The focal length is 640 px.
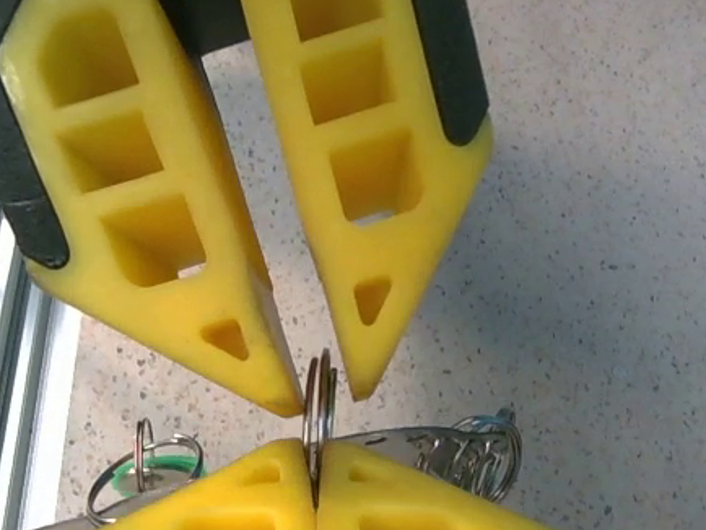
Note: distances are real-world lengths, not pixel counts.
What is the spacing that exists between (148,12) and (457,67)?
3.8 cm

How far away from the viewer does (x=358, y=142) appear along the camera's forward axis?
7.8 centimetres

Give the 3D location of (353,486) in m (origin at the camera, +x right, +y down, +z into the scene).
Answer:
(0.000, 0.026, 0.077)

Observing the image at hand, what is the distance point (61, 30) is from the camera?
73mm

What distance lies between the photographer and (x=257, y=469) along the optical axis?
82 millimetres

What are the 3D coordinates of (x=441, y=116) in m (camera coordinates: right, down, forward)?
(0.011, -0.018, 0.079)

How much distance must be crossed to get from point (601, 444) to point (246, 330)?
0.295 m

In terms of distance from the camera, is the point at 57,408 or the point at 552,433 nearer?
the point at 57,408

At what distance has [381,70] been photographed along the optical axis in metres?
0.080

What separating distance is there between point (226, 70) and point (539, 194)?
0.700ft

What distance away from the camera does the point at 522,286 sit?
364 mm

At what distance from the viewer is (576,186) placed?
405 millimetres

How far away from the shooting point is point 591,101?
17.43 inches

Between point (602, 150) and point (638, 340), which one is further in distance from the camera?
point (602, 150)

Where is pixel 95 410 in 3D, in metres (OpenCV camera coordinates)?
(-0.122, 0.069, 0.295)

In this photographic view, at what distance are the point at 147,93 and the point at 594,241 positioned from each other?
35.4 cm

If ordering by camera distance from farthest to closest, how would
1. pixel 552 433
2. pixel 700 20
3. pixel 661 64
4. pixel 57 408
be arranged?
1. pixel 700 20
2. pixel 661 64
3. pixel 552 433
4. pixel 57 408

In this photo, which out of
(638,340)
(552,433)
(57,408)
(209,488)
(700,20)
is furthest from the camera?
(700,20)

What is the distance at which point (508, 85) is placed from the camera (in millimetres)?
438

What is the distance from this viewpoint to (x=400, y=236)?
0.265 ft

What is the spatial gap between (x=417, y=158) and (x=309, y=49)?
0.019 metres

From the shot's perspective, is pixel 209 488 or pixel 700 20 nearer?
pixel 209 488

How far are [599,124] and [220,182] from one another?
1.336 feet
